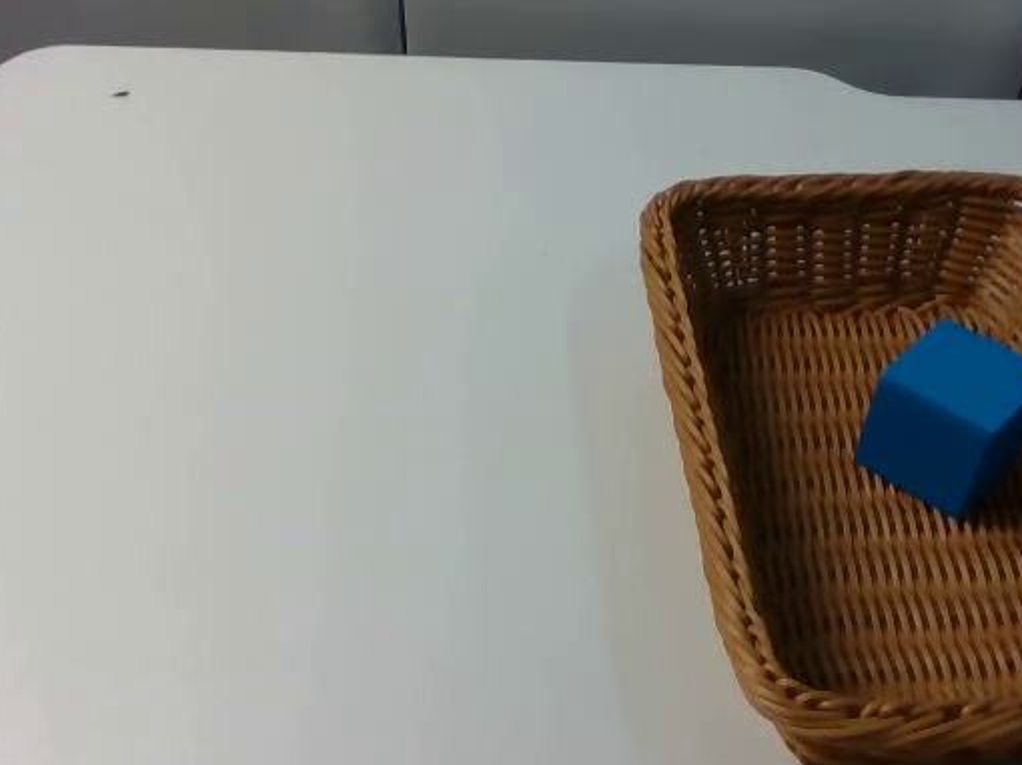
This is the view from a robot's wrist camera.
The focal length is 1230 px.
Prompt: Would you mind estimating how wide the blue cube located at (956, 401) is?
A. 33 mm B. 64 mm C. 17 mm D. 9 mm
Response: B.

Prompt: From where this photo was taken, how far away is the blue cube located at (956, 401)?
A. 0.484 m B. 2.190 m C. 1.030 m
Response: A.

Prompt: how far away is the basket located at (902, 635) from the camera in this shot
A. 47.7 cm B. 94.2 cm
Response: A.

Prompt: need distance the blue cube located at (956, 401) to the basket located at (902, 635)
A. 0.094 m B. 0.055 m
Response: A.

